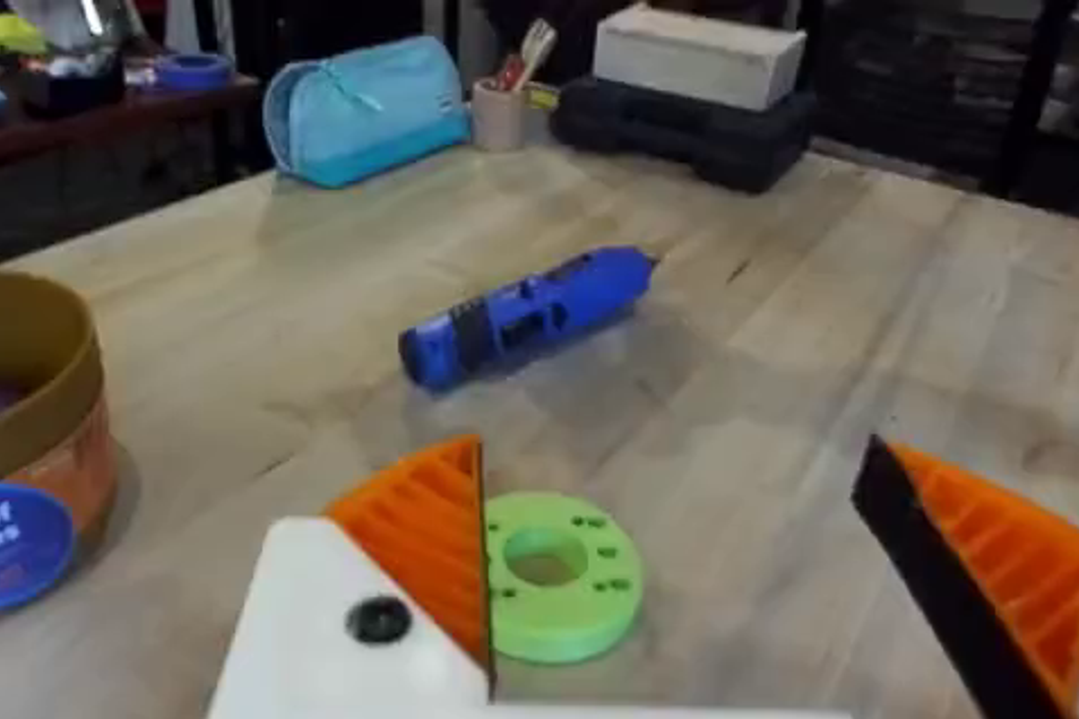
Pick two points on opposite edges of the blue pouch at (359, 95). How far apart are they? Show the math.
Physical size ≈ 10.9 cm
Opposite edges: (349, 52), (378, 170)
Size in the image = √((378 - 349)² + (170 - 52)²) = 122 px
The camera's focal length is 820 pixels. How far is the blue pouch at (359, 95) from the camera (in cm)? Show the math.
Depth = focal length × physical size / size in the image = 820 × 10.9 / 122 = 73.3 cm
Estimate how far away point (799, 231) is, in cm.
74.0
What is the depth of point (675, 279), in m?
0.652
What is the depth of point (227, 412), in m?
0.481
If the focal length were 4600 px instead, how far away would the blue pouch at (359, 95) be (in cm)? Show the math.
Depth = focal length × physical size / size in the image = 4600 × 10.9 / 122 = 411.0 cm
